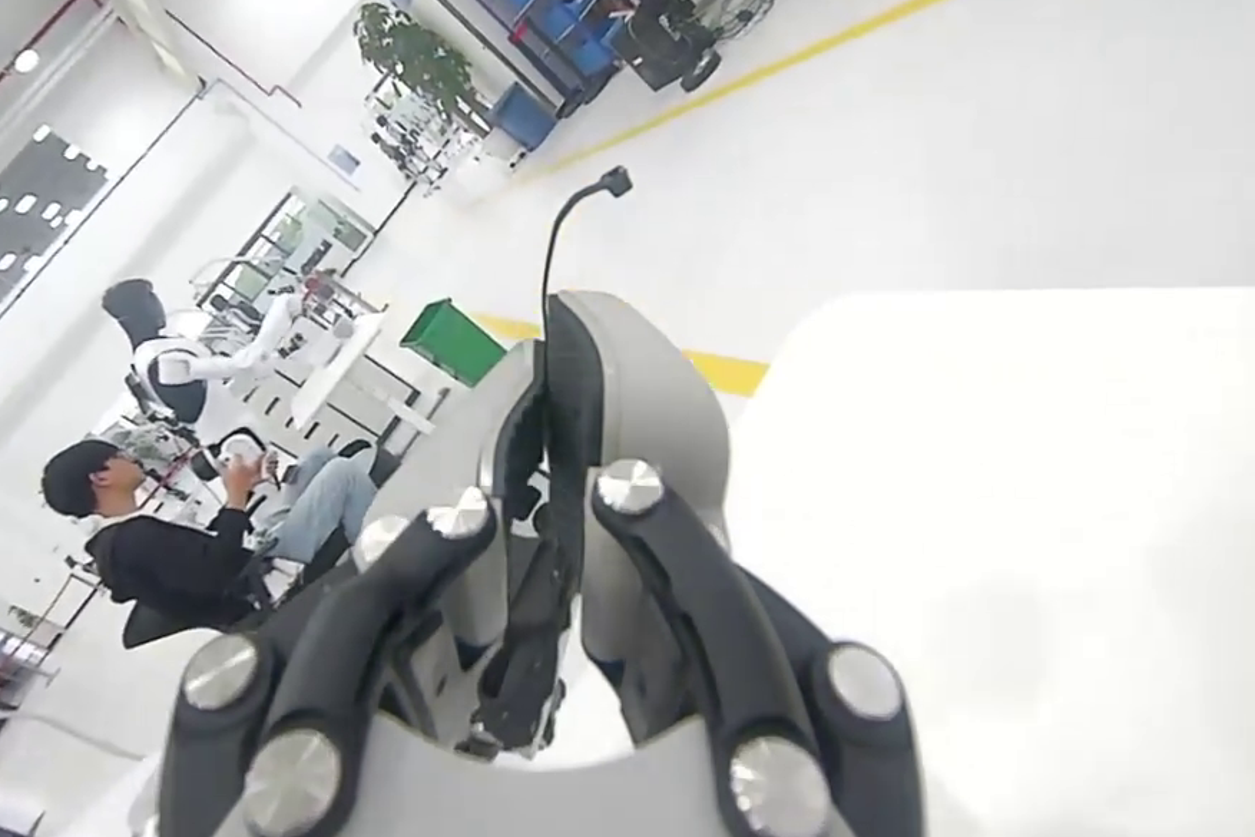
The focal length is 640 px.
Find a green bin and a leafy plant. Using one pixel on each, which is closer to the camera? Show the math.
Green bin: at (446, 337), depth ~ 263.1 cm
Leafy plant: at (394, 43), depth ~ 527.0 cm
Compare the depths: 263.1 < 527.0
Answer: green bin
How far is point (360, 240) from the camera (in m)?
6.26
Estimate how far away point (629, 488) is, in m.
0.09
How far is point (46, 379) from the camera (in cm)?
560.7
